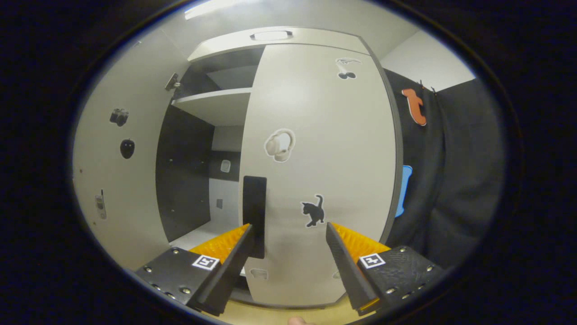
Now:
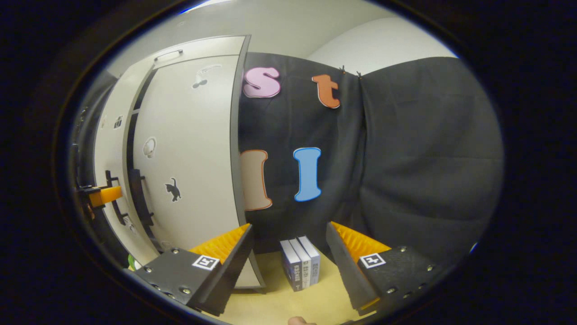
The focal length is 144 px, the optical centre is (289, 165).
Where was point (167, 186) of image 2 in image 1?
[306, 205]
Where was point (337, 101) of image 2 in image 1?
[424, 119]
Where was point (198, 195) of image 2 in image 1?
[348, 217]
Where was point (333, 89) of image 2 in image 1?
[420, 105]
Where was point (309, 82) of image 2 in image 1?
[400, 96]
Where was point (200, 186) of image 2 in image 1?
[355, 207]
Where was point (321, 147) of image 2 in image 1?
[413, 165]
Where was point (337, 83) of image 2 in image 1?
[421, 99]
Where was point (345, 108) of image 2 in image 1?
[430, 126]
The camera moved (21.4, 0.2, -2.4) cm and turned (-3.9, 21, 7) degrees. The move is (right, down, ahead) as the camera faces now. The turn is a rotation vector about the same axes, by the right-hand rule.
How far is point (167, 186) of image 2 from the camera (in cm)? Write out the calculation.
Match in image 1: (306, 205)
Lens distortion: too large to triangulate
Depth by eye ≈ 22.7 cm
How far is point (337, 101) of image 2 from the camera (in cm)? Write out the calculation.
Match in image 1: (424, 119)
Lens distortion: too large to triangulate
Depth by eye ≈ 73.9 cm
